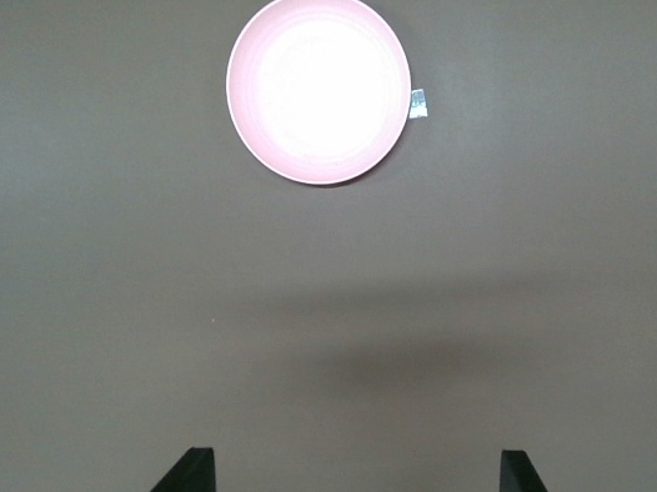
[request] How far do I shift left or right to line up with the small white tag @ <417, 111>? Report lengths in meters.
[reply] right by 0.040
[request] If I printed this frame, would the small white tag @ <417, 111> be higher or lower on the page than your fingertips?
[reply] higher
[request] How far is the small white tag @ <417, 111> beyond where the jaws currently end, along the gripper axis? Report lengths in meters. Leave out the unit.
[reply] 0.391
